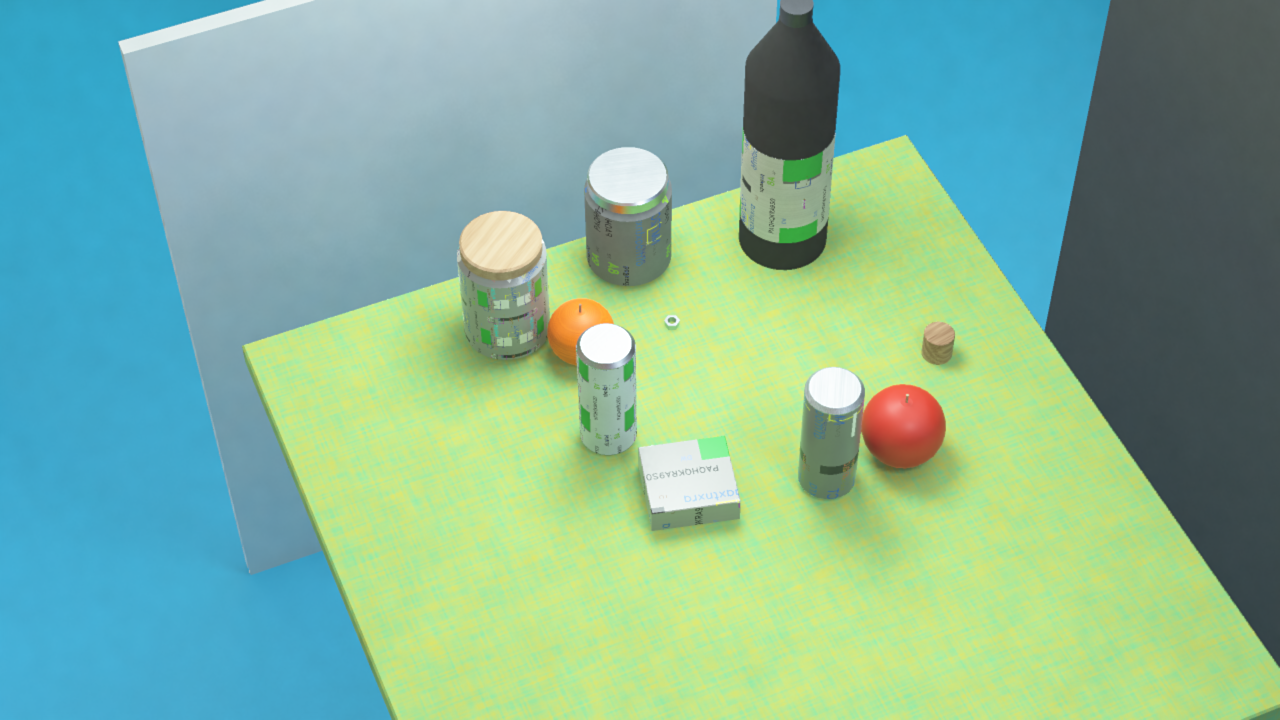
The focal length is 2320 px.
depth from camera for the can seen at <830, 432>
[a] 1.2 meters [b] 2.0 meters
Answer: [b] 2.0 meters
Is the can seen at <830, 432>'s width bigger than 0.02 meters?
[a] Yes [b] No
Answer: [a] Yes
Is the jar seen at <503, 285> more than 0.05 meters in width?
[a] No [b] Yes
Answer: [b] Yes
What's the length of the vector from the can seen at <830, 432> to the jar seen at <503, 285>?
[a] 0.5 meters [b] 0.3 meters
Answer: [b] 0.3 meters
